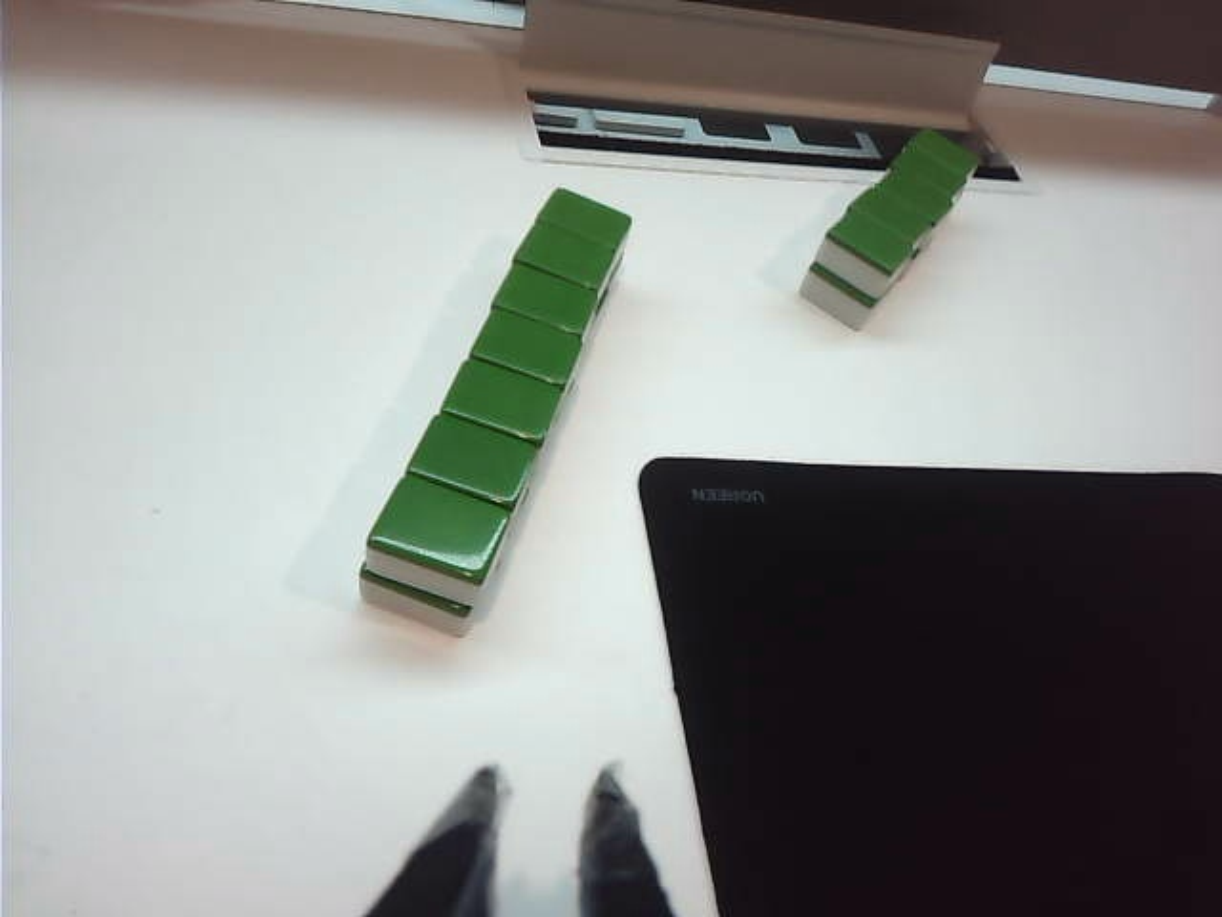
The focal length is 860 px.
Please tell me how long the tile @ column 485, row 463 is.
43mm
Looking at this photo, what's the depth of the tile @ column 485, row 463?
333mm
